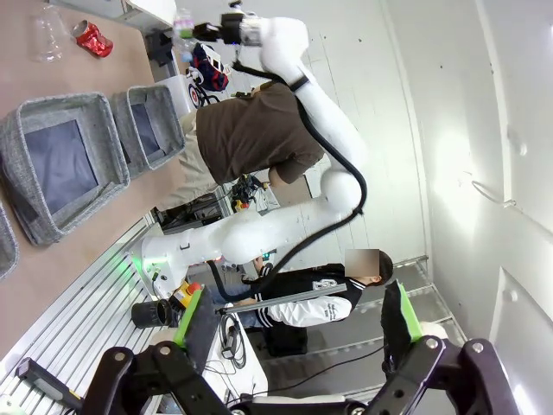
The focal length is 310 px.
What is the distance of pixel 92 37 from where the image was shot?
0.588 metres

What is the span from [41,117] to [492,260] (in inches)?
110.69

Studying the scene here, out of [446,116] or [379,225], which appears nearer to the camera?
[446,116]

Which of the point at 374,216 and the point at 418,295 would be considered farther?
the point at 374,216

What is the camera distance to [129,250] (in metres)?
0.895

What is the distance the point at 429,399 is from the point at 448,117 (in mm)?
2493

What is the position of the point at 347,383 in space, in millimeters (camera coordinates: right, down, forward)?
(654, 1642, 2646)

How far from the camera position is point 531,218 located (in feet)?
5.003

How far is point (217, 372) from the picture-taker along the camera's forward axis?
1.001 m

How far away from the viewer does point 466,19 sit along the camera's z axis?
5.249 feet

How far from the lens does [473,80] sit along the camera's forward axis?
182.4 centimetres

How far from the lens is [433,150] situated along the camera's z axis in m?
3.018

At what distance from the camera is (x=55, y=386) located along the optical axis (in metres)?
0.435

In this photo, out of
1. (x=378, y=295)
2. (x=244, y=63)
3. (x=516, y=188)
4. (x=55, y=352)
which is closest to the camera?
(x=55, y=352)

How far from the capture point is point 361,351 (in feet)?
9.687

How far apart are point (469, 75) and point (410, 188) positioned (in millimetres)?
1955

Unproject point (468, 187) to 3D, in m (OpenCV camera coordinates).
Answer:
(1.646, -0.217, 2.377)

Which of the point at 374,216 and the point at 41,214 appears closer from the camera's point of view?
the point at 41,214

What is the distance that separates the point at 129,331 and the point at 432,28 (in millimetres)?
2914

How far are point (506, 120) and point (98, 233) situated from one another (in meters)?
2.193

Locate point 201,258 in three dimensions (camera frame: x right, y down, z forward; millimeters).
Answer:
(-242, 146, 947)

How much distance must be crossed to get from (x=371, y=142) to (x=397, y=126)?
1.252 feet

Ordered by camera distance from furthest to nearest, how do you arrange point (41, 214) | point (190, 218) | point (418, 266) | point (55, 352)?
point (418, 266), point (190, 218), point (55, 352), point (41, 214)
